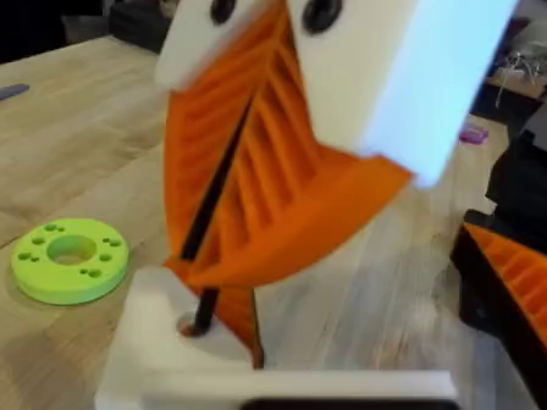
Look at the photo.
How far is the white holder @ (154,354) from me, looking through this camera (inches)? -> That's 4.4 inches.
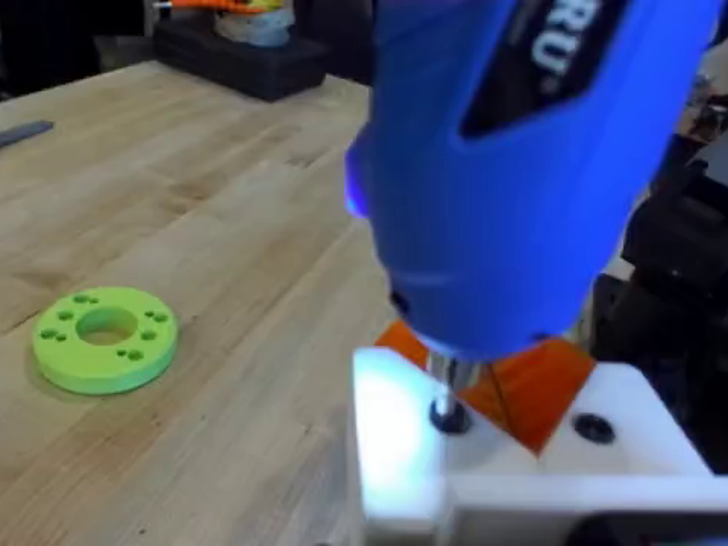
How far is the screwdriver @ (514,169) from me, looking through this camera (inches)? -> That's 3.0 inches.
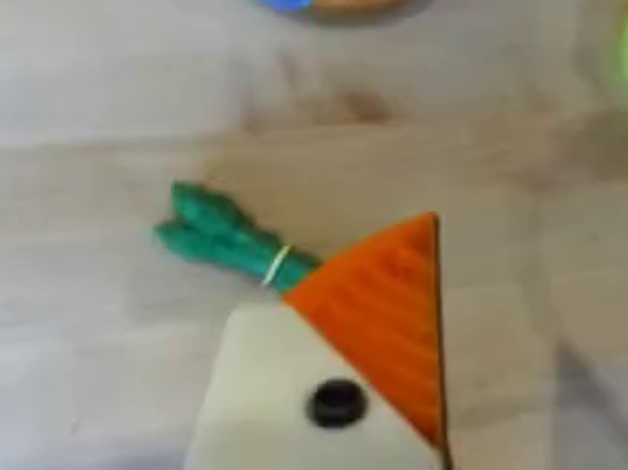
How far is the slim green vegetable @ (225,236) from me, looking through this camera (inches)? -> That's 14.0 inches.
